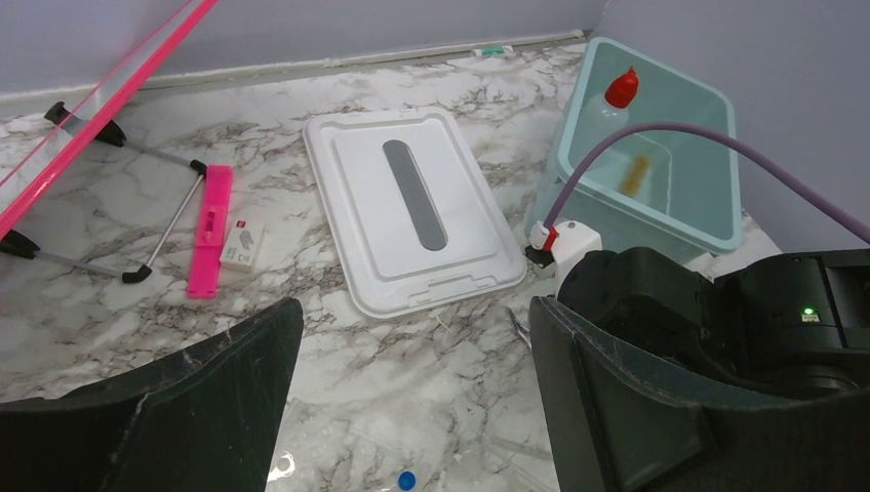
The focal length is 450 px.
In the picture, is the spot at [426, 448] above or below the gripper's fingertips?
below
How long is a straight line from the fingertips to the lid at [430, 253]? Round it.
36 centimetres
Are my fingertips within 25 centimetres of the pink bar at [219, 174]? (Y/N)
N
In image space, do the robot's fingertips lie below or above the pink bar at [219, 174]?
below
